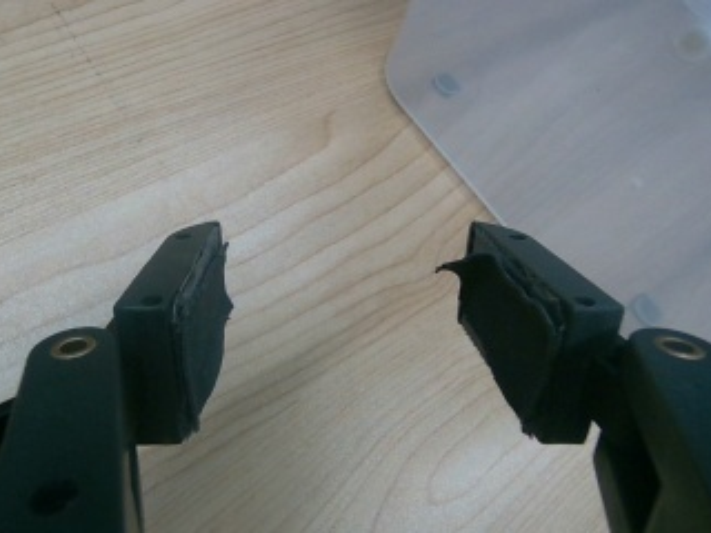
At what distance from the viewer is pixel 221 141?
172 mm

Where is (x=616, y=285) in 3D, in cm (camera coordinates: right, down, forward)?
(9.9, 0.7, 19.4)

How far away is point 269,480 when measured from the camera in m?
0.131

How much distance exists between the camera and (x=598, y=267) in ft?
0.641

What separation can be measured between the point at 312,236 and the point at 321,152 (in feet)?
0.121

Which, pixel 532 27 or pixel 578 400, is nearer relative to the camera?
pixel 578 400

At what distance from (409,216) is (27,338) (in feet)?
0.427

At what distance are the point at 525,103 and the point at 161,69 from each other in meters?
0.157

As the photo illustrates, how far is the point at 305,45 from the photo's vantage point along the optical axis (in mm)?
203

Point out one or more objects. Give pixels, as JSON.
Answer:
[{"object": "clear plastic box", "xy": [605, 143]}]

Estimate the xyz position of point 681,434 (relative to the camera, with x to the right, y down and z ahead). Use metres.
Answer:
(0.037, 0.019, 0.059)

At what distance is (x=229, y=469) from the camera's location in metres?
0.129

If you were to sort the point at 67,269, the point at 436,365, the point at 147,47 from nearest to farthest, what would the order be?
1. the point at 67,269
2. the point at 436,365
3. the point at 147,47

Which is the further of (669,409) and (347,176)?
(347,176)

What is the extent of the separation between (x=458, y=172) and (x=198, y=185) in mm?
100

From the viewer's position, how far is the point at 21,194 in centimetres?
14.3

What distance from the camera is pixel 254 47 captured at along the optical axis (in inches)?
7.68

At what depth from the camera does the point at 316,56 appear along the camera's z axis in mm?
202
